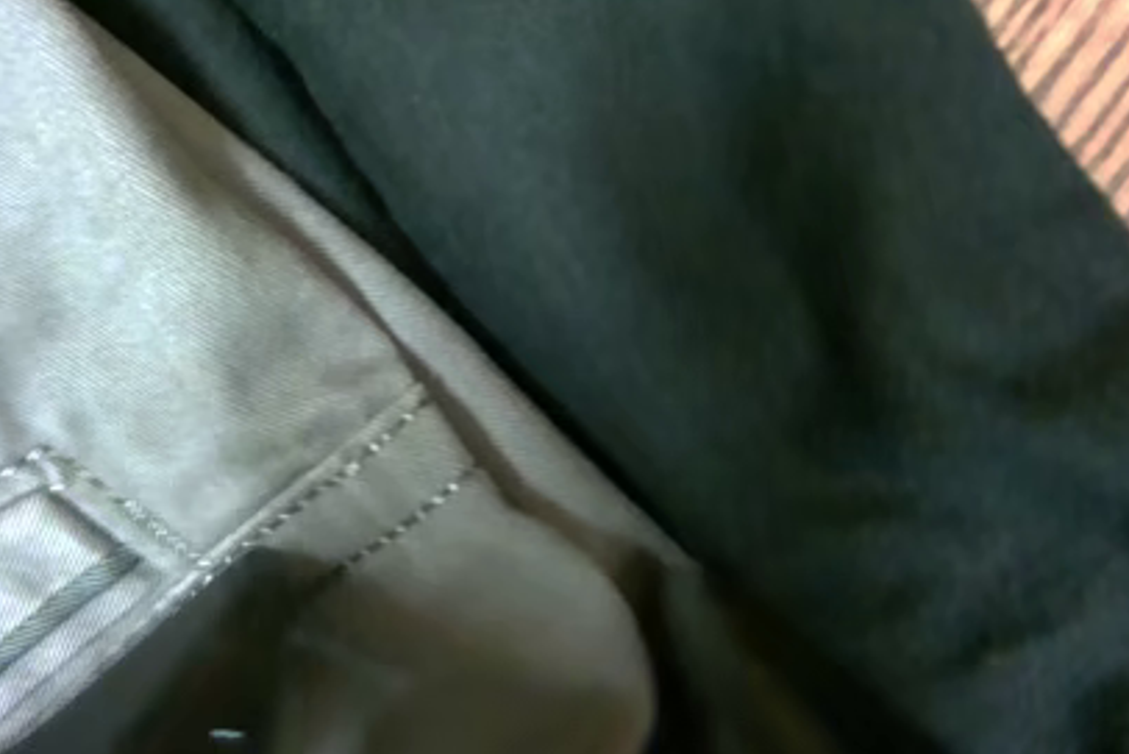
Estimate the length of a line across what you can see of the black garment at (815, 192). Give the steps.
Real size ≈ 6.0 cm
Opposite edges: (550, 399), (998, 51)
Apparent size = √((998 − 550)² + (399 − 51)²) = 567 px
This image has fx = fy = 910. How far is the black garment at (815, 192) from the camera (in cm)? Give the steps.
Depth = focal length × real size / apparent size = 910 × 6.0 / 567 = 9.6 cm
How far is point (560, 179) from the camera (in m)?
0.091
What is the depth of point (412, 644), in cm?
8.9
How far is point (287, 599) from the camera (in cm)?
8.9
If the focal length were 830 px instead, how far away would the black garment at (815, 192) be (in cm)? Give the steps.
Depth = focal length × real size / apparent size = 830 × 6.0 / 567 = 8.8 cm
